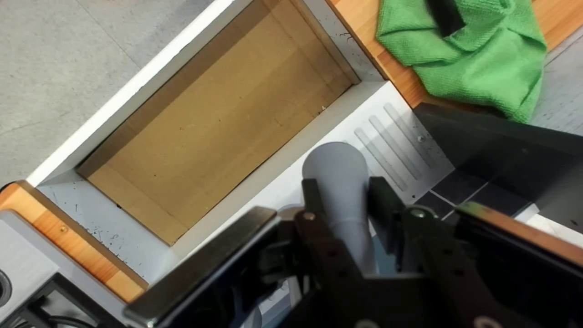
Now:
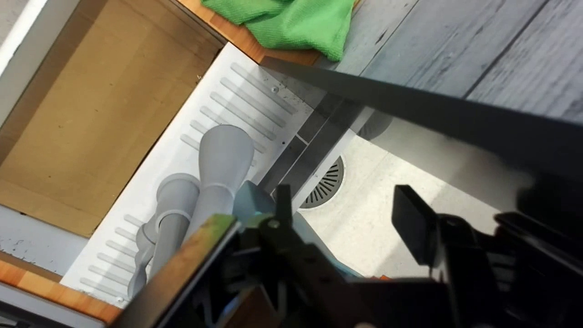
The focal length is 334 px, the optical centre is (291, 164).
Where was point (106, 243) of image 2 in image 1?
hidden
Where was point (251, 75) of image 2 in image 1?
[401, 118]
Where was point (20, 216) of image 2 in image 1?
[116, 209]
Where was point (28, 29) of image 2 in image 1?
[199, 30]
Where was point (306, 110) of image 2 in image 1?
[447, 166]
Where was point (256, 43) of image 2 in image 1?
[417, 88]
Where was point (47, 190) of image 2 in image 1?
[148, 188]
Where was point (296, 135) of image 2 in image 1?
[430, 190]
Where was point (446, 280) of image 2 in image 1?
on the gripper
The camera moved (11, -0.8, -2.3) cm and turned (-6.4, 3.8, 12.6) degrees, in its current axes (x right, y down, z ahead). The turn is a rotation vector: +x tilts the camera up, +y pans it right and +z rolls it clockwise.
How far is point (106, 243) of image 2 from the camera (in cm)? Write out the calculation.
Match in image 1: hidden, so can't triangulate
Estimated depth ≈ 35.7 cm
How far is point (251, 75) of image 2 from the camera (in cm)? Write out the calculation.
Match in image 1: (401, 118)
Lens distortion: small
Corrected for the turn = (401, 118) rotated by (6.4, -3.8, -12.6) degrees = (363, 60)
Disparity in x = 363 - 251 = 112 px
Pixels from centre = 363 - 291 = 72 px
Depth = (focal length · move right - pixels from centre · move ahead) / disparity = (334 · 11 - 72 · (-2.3)) / 112 = (3674 - (-165.6)) / 112 = 3839.6 / 112 = 34.3 cm
